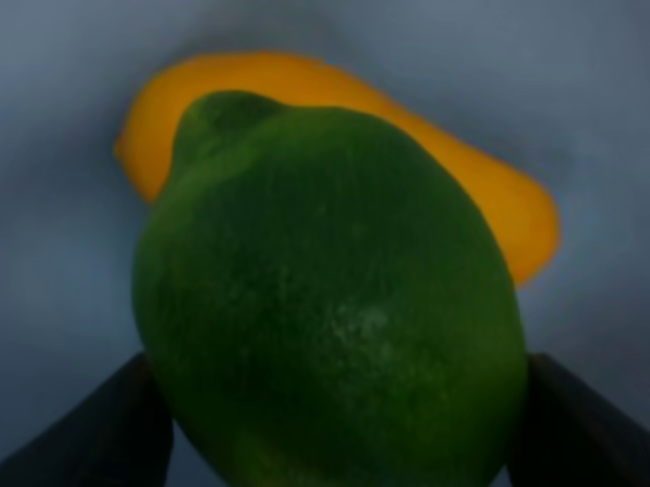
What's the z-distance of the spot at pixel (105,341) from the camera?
Approximately 19.4 centimetres.
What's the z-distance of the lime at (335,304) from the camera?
Approximately 8.7 centimetres.
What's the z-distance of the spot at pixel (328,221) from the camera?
Approximately 9.0 centimetres.
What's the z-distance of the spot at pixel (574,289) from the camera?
Approximately 18.9 centimetres.
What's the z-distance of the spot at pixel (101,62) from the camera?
Approximately 19.9 centimetres.
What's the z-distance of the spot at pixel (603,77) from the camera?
Approximately 19.3 centimetres.
